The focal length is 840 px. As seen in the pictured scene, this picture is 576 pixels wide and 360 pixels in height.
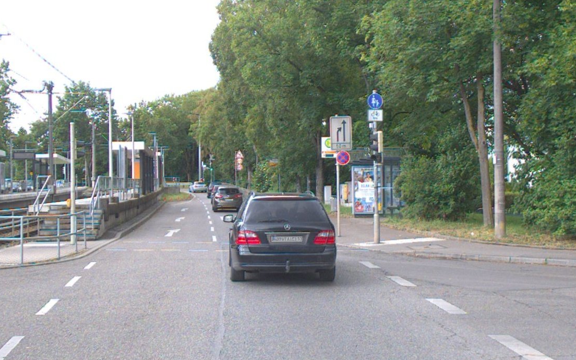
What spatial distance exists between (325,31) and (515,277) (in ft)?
82.3

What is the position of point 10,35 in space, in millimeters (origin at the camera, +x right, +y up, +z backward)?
(-8181, 4051, -24809)

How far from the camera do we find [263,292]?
41.2 ft

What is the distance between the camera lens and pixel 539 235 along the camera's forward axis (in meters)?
22.9

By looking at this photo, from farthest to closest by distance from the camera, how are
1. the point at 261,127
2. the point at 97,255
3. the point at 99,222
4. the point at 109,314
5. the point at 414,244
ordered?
the point at 261,127, the point at 99,222, the point at 414,244, the point at 97,255, the point at 109,314

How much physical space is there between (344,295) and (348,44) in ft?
84.0

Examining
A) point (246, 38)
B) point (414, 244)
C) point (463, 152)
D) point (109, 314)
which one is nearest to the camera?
point (109, 314)

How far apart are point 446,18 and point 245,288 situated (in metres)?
14.8

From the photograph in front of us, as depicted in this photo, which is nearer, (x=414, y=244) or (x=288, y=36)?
(x=414, y=244)

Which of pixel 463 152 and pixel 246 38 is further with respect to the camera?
pixel 246 38

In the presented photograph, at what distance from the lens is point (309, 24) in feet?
146

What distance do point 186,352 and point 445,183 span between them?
74.7 feet

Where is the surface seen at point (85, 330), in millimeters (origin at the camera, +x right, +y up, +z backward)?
(-2187, -1541, -9049)

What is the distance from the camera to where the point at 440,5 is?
963 inches

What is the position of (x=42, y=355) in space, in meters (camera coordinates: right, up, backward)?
(-2.24, -1.52, -7.63)

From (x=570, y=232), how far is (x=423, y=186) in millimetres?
8128

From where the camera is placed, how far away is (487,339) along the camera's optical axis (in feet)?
28.6

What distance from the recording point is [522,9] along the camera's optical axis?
2174cm

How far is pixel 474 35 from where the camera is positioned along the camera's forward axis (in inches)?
947

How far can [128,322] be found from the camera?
9.61 meters

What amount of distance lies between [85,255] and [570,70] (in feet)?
38.3

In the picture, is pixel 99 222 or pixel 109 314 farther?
pixel 99 222

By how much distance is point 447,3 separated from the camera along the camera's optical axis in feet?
74.8
